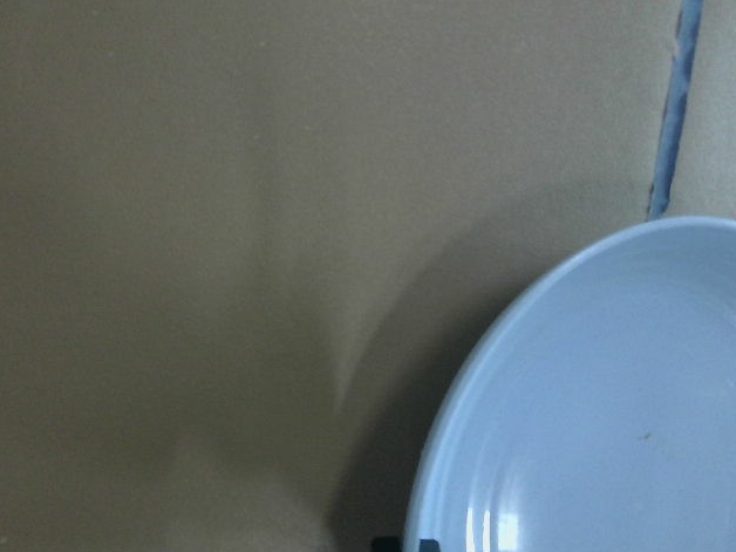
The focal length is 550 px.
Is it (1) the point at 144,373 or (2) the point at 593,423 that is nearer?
(1) the point at 144,373

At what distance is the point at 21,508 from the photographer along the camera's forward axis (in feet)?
0.420

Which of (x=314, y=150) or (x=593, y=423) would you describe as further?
(x=593, y=423)

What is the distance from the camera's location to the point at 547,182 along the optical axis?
0.573ft

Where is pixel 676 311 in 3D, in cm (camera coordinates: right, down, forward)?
(10.7, 1.2, 18.9)

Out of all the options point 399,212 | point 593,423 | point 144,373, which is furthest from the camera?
point 593,423

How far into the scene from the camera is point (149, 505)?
13.9 centimetres

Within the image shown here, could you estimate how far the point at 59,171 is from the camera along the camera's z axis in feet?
0.407

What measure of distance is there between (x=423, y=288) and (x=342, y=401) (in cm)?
4.0

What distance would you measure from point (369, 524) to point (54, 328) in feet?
0.338

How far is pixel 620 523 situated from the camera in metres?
0.185

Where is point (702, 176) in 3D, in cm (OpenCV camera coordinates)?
(12.3, -3.7, 20.0)

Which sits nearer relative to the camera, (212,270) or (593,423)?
(212,270)

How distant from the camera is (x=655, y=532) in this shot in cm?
19.1

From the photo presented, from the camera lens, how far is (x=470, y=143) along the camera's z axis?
6.41 inches

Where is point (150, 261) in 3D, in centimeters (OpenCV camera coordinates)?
(-5.3, -0.3, 13.3)

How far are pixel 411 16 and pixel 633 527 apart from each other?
0.595 ft

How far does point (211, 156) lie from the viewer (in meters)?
0.136

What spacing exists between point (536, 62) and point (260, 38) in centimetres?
8.5

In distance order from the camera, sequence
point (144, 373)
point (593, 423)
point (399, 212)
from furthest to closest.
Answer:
1. point (593, 423)
2. point (399, 212)
3. point (144, 373)

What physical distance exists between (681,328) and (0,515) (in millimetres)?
210

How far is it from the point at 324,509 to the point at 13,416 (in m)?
0.084

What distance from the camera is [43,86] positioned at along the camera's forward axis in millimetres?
121
